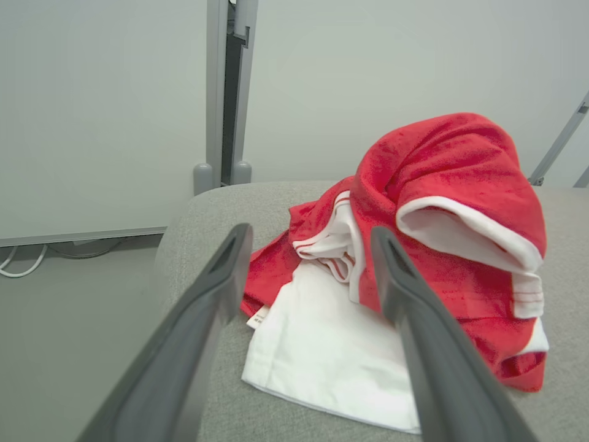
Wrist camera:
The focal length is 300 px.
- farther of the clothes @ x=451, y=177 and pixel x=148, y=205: pixel x=148, y=205
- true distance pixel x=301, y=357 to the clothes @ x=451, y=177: 144 millimeters
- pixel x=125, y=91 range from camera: 506 millimeters
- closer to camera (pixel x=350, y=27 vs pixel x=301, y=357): pixel x=301, y=357
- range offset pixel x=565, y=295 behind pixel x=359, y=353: 87 millimeters
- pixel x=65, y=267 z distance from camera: 666 millimeters
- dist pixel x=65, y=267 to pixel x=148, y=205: 226 millimeters
